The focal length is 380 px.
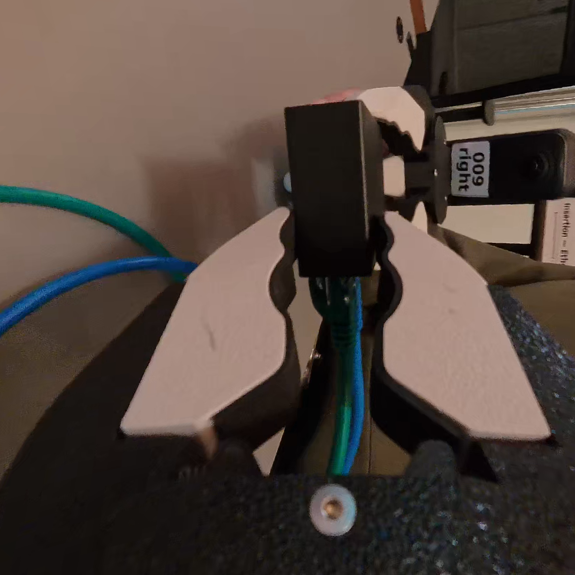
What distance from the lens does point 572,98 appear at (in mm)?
3015

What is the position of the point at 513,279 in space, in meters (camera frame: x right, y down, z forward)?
(0.297, -0.013, 0.467)

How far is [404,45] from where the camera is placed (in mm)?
524

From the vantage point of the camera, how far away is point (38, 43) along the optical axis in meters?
0.16

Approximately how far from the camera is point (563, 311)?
1.333ft

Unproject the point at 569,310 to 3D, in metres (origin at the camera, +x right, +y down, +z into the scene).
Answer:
(0.326, 0.024, 0.406)

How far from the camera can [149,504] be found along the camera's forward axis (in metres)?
0.06

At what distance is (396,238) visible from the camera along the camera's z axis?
0.10 m

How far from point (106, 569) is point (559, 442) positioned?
64 millimetres

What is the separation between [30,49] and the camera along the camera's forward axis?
155 millimetres

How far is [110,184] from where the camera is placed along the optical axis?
190mm

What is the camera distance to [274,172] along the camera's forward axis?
0.29 metres

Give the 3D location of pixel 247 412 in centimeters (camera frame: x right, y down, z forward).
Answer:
(-0.6, 2.1, 7.1)
